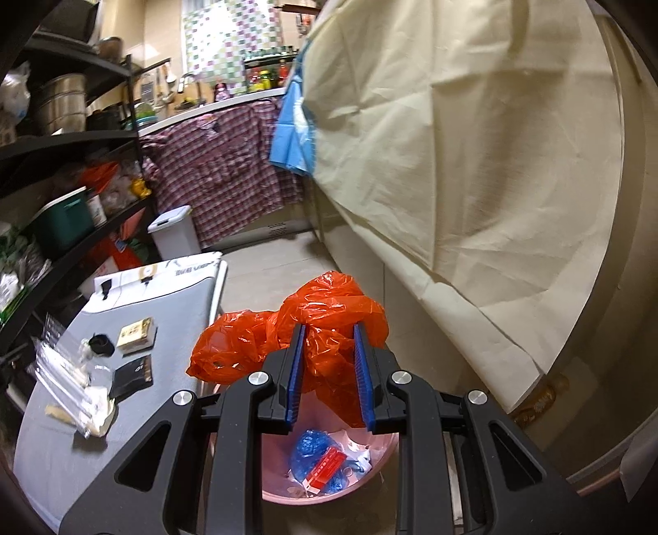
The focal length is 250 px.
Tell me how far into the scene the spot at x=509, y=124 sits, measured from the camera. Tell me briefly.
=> I'd estimate 9.4 cm.
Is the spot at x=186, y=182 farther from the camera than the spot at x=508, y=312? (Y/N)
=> Y
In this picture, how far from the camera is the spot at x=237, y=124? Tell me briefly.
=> Approximately 105.1 cm.
